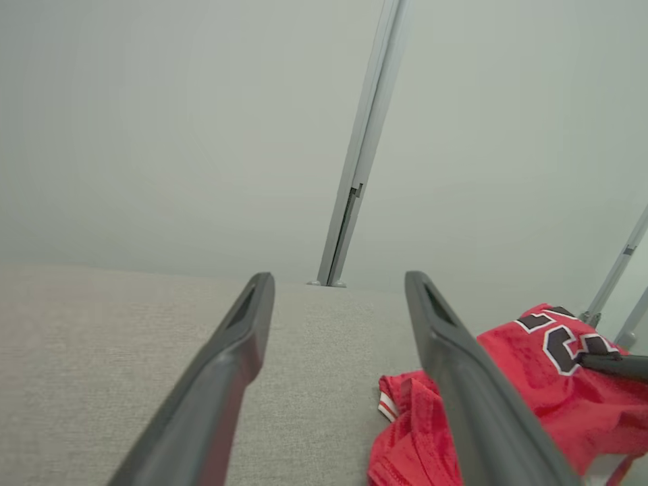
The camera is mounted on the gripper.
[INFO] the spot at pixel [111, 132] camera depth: 24.0 inches
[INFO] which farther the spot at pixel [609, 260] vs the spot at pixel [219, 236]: the spot at pixel [609, 260]
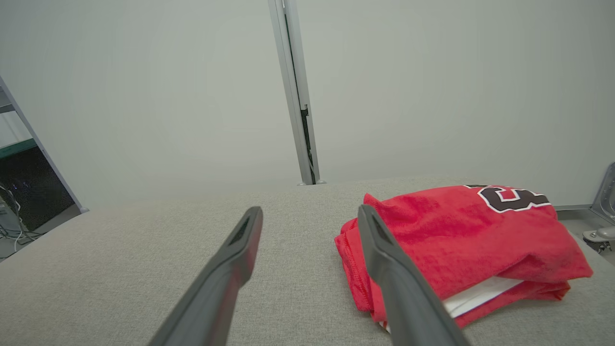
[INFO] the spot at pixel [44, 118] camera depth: 30.7 inches
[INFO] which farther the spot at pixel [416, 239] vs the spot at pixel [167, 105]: the spot at pixel [167, 105]
